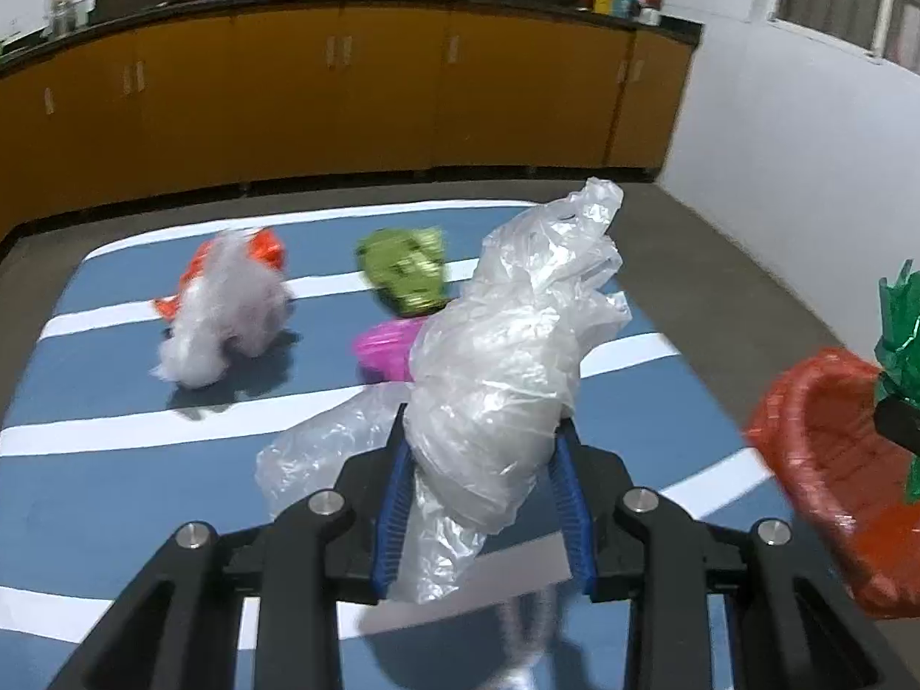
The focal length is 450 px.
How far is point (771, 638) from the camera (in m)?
0.042
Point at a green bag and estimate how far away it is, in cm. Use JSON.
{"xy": [402, 262], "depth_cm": 38.2}
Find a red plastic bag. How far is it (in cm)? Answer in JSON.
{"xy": [849, 462], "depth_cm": 38.6}
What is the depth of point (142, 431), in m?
0.225
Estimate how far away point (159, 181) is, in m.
1.329
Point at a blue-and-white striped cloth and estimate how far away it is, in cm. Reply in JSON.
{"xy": [492, 682], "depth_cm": 15.5}
